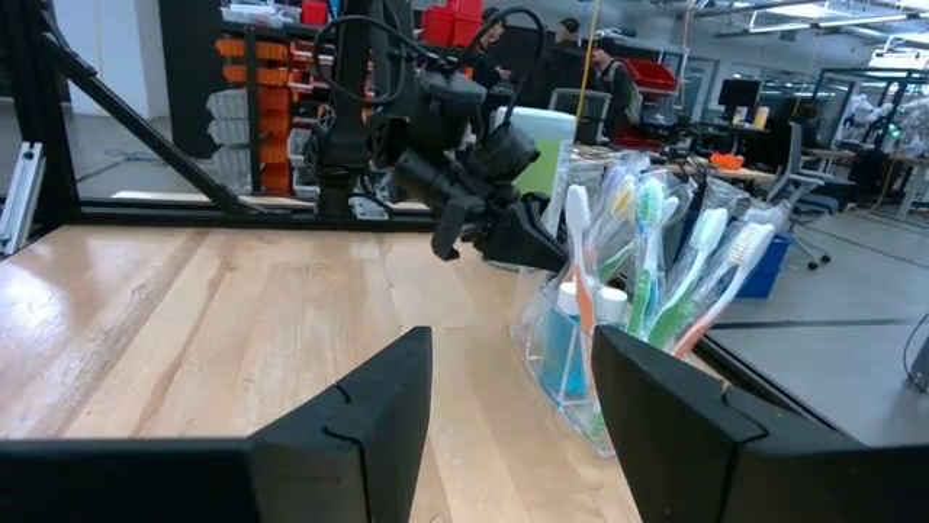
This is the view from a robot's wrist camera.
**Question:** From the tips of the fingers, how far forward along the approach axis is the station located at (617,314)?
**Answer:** about 0.176m

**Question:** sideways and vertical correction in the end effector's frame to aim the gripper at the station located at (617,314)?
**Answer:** right by 0.087m and down by 0.082m

